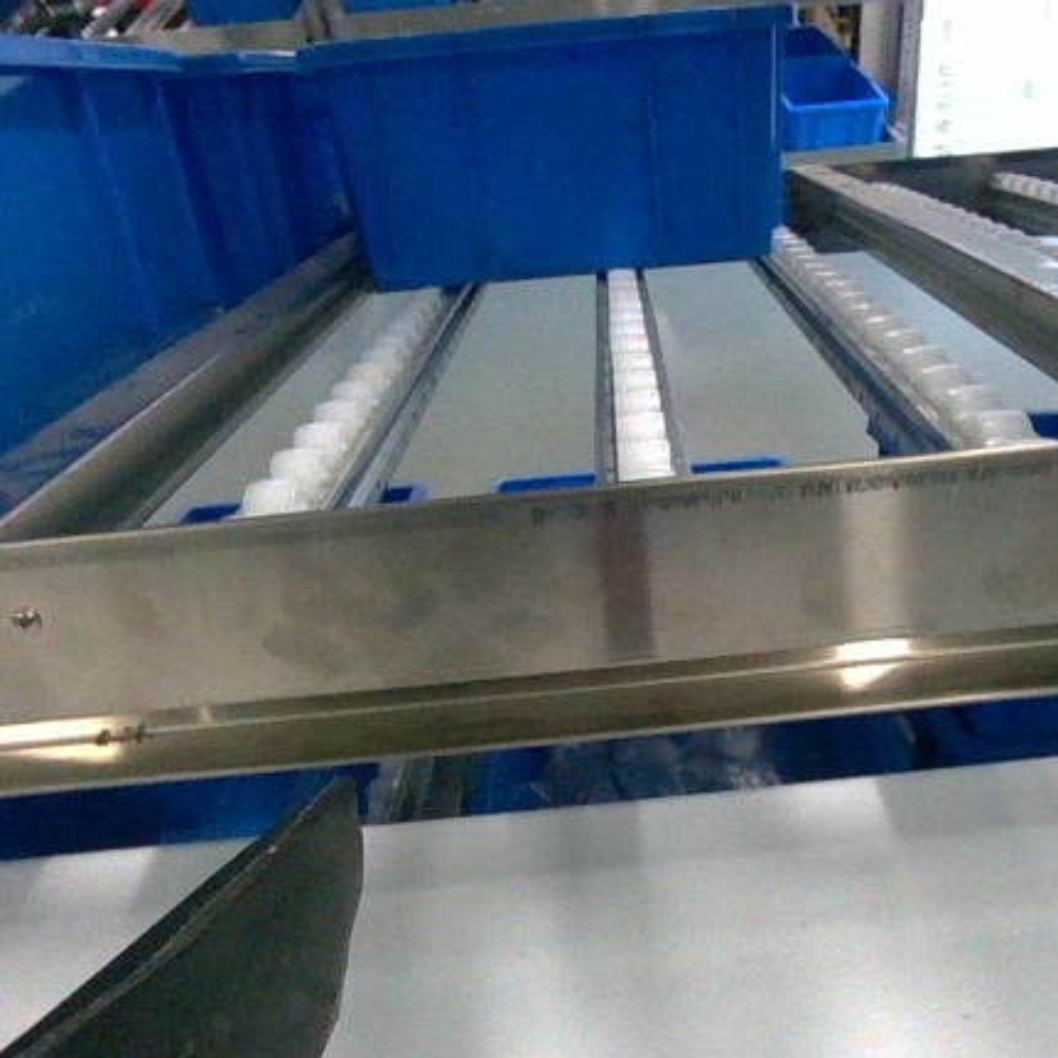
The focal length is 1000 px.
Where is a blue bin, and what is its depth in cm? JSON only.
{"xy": [678, 177], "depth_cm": 74.3}
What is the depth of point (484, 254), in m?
0.764
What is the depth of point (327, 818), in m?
0.093
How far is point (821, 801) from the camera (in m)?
0.425
